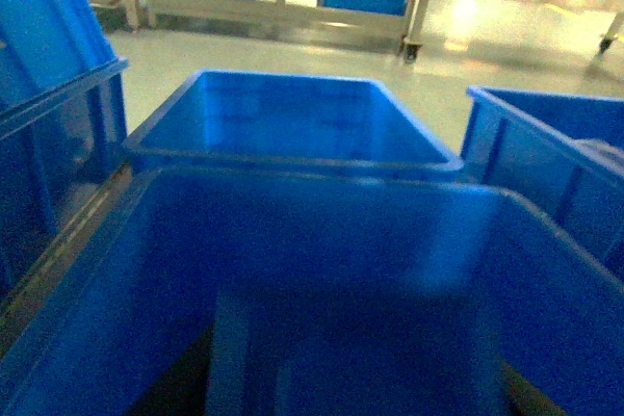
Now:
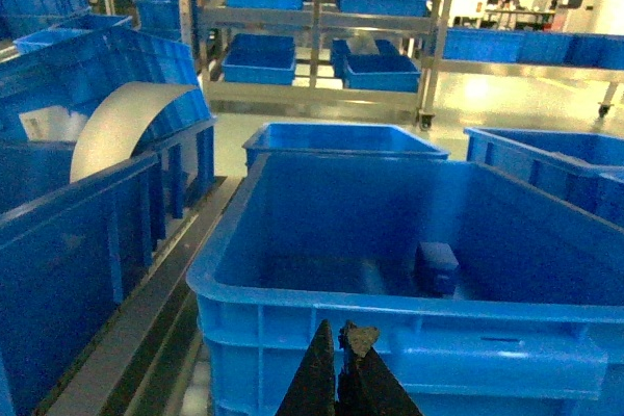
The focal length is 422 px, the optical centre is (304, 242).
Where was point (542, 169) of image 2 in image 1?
[582, 178]
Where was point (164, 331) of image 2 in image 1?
out of view
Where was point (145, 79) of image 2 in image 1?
out of view
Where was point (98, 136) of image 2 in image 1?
out of view
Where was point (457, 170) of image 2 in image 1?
[473, 203]
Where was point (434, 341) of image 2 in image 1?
out of view
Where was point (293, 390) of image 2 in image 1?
on the gripper
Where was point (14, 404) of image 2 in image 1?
out of view
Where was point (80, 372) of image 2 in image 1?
out of view
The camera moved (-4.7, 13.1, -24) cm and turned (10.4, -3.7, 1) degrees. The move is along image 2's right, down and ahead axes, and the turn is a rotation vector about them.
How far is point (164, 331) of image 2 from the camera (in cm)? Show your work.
In image 1: out of view, so can't triangulate
Depth: about 48.1 cm
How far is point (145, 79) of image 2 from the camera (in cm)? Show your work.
In image 1: out of view, so can't triangulate
Depth: about 62.6 cm
